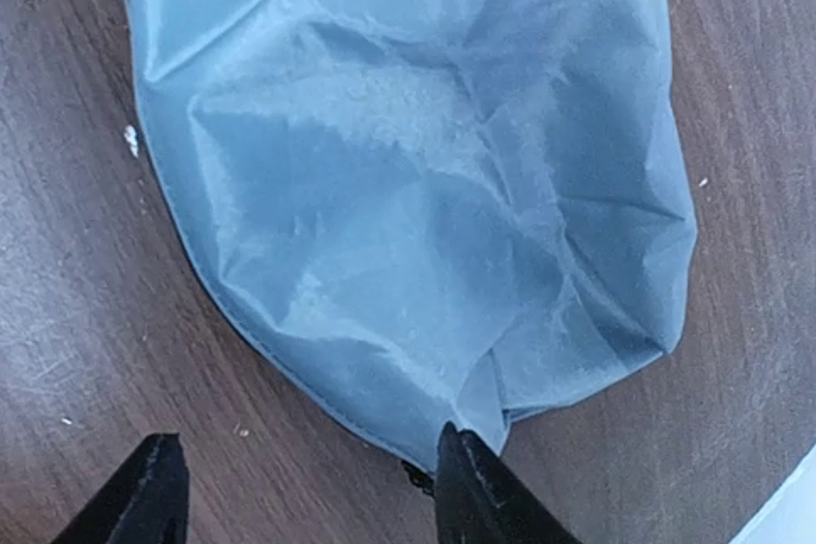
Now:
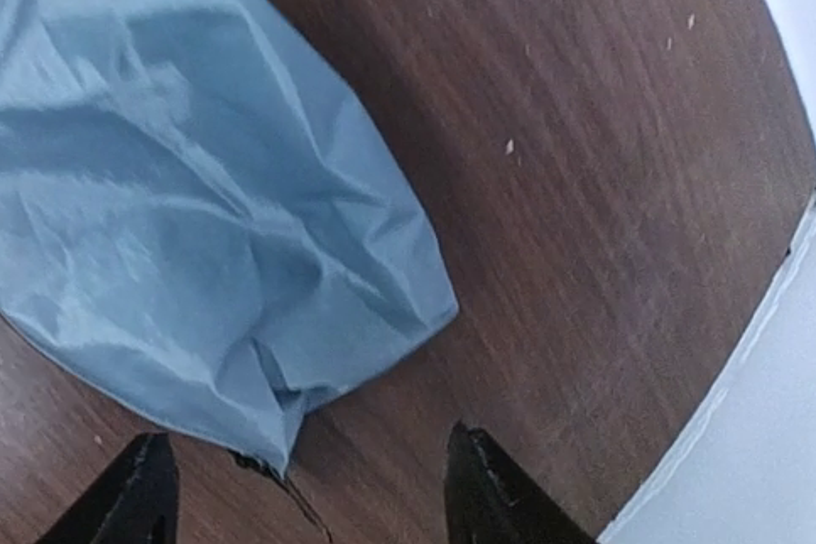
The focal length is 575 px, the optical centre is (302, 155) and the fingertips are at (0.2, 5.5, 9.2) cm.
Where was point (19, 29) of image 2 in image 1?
out of view
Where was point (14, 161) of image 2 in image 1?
[294, 88]
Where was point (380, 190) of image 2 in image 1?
[677, 206]
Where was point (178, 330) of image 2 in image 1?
[434, 333]
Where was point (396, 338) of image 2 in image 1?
[614, 365]
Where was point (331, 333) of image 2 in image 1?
[557, 352]
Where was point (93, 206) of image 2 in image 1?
[367, 166]
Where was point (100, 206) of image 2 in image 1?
[374, 167]
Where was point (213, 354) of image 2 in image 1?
[462, 366]
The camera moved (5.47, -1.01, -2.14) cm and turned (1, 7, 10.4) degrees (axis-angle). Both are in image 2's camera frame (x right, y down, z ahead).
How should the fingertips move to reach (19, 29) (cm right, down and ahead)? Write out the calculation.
Same point in image 1: out of view, so can't triangulate
Estimated depth ≈ 12.2 cm
Right of the camera ≈ -6.7 cm
Down from the camera ≈ -3.0 cm
Offset = (right, down, depth) - fingertips = (-6.7, -3.0, 12.2) - (0.2, 5.5, 9.2) = (-6.9, -8.5, 3.0) cm
Between the fingers? no
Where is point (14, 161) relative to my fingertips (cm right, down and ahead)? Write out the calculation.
Same point in image 1: (294, 88)
Lens distortion: too large to triangulate
Estimated depth ≈ 13.0 cm
Right of the camera ≈ -7.1 cm
Down from the camera ≈ 0.1 cm
Offset = (right, down, depth) - fingertips = (-7.1, 0.1, 13.0) - (0.2, 5.5, 9.2) = (-7.3, -5.4, 3.8) cm
Between the fingers? no
